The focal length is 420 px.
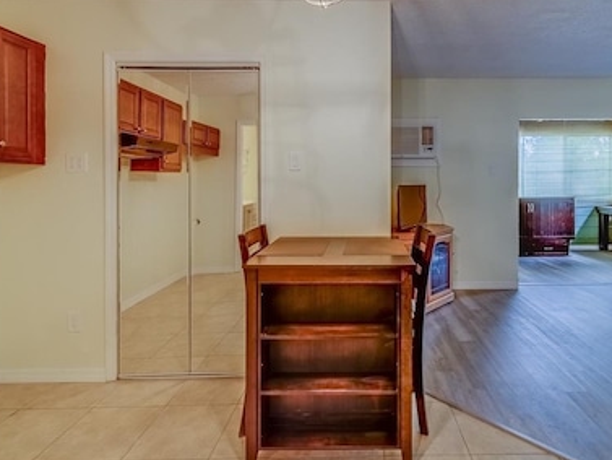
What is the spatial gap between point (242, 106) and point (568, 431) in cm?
271

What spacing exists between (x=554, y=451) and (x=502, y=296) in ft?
9.32

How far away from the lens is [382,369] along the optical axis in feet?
7.10

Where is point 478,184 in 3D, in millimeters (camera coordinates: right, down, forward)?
(2102, -559, 4759)

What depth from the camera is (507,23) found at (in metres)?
2.83

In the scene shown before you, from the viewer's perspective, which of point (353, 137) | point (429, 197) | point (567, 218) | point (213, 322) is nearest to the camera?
point (353, 137)

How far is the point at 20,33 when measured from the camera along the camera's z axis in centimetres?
286

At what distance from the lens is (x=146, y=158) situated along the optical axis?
121 inches

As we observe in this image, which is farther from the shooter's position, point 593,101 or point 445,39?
point 593,101

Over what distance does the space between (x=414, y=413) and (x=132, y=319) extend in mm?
1977

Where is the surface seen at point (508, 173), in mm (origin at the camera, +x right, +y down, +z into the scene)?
(2468, -692, 4685)

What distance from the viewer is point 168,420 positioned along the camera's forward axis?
8.29ft

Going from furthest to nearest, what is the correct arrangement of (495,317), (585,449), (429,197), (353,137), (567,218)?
(567,218) > (429,197) > (495,317) > (353,137) > (585,449)

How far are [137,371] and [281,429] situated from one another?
133 cm

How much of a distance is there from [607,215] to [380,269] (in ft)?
24.3

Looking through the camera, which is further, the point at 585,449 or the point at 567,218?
the point at 567,218

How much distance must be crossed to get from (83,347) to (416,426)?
7.10 feet

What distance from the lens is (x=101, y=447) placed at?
2.33m

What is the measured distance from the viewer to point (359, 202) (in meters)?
2.68

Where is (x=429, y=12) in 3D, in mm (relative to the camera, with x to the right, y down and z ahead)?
(878, -1542, 2700)

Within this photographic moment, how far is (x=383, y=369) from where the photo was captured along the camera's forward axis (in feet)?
7.10

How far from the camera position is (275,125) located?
2714mm

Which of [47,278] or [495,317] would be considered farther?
[495,317]
